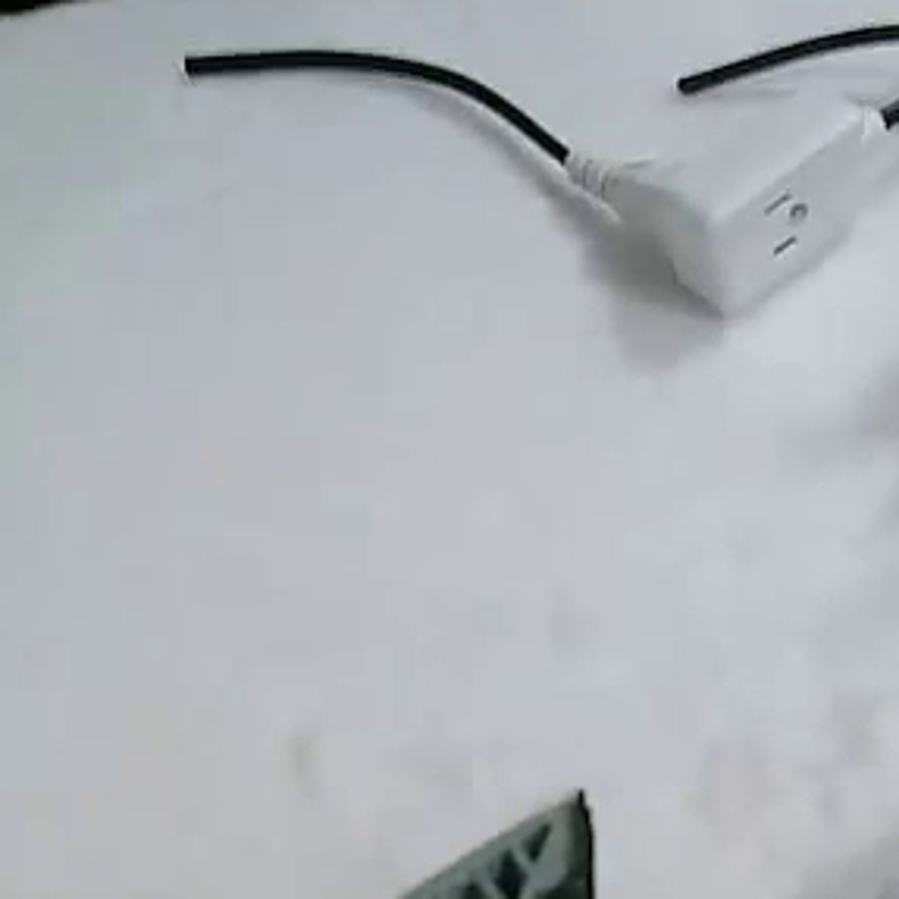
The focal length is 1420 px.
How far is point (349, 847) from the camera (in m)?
0.24
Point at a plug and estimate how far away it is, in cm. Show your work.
Position in the image: (747, 211)
Edges: (723, 139), (762, 294)
Span in the image = √((762 − 723)² + (294 − 139)²) = 160 px
Physical span ≈ 3.1 cm
Depth = focal length × physical span / span in the image = 1420 × 3.1 / 160 = 27.5 cm
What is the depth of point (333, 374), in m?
0.29
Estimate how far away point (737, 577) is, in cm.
26.2
